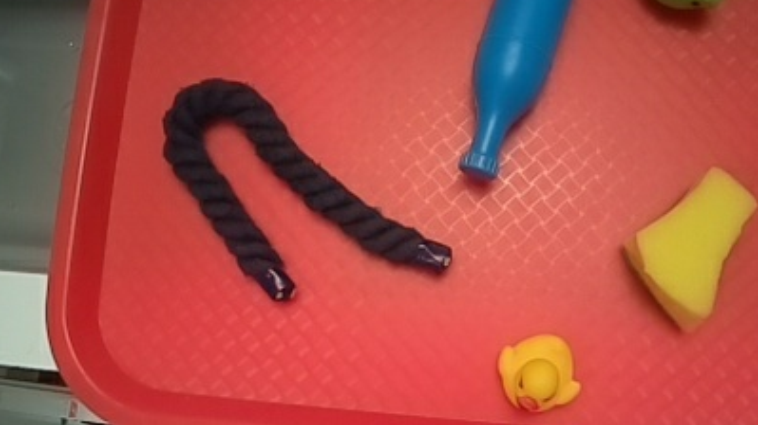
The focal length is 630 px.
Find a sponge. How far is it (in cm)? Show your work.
Position in the image: (692, 249)
Endpoints: (649, 294), (754, 204)
Span in the image = sqrt((754 - 649)^2 + (294 - 204)^2) = 138 px
Real span: about 6.2 cm
Distance from the camera = focal length * real span / span in the image = 630 * 6.2 / 138 = 28.3 cm
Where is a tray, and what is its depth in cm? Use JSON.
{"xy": [145, 370], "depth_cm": 28.6}
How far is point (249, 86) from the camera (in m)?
0.297
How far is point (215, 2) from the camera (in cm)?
30.1
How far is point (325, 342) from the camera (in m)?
0.285
